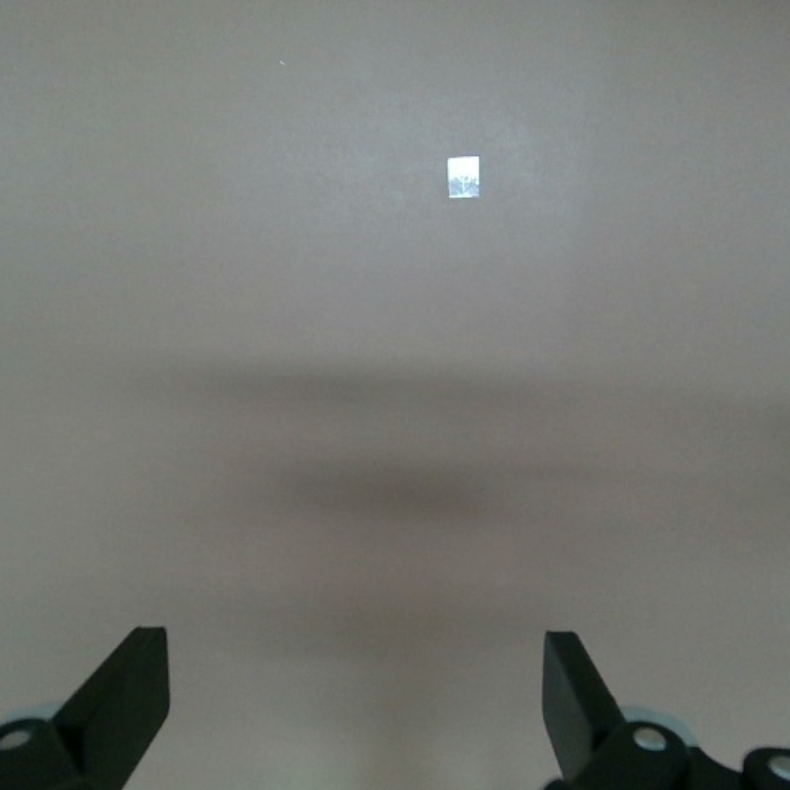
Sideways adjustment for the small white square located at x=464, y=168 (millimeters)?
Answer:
62 to the right
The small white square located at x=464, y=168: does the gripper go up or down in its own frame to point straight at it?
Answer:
up
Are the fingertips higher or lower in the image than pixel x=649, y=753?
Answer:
higher
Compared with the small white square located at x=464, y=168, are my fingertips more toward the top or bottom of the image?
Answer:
bottom
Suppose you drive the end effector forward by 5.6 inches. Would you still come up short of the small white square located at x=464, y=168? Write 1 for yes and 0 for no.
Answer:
1
